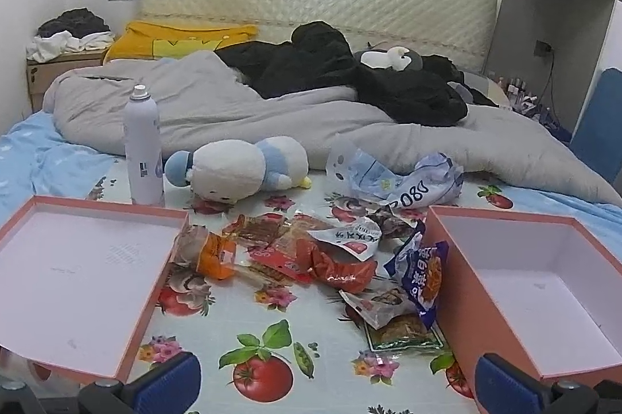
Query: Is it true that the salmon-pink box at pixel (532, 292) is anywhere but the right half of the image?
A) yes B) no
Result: B)
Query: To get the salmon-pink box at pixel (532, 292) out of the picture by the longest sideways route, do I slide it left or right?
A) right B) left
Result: B)
